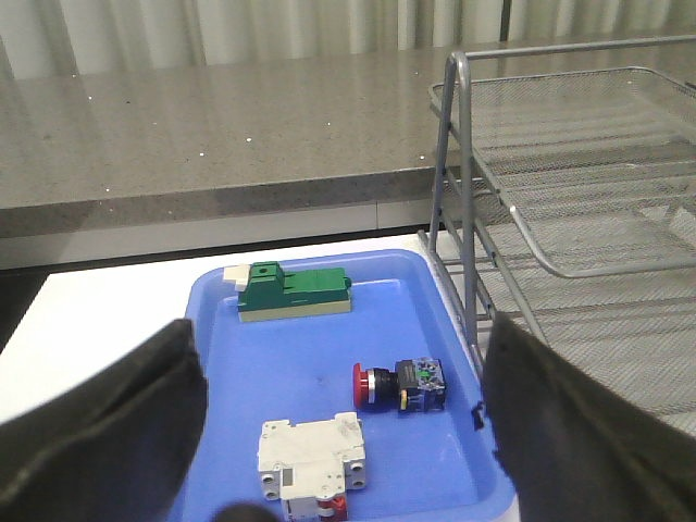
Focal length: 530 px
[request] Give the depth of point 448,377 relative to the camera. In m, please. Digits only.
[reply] 0.465
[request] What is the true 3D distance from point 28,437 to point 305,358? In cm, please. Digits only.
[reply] 45.6
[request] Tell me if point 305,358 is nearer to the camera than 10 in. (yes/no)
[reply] No.
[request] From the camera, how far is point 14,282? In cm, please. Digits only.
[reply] 66.8
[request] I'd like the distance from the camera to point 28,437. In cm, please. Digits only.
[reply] 6.7
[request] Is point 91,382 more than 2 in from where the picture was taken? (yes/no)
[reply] Yes.
